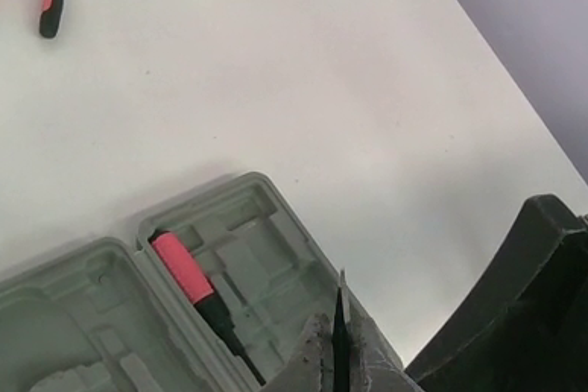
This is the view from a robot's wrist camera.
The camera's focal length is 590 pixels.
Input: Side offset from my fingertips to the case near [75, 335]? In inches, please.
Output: 6.8 inches to the left.
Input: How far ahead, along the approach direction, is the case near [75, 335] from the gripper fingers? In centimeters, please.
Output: 12.2 centimeters.
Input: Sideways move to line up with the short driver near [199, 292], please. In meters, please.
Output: 0.102 meters to the left.
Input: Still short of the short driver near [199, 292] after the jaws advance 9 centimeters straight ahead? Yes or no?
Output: Yes.
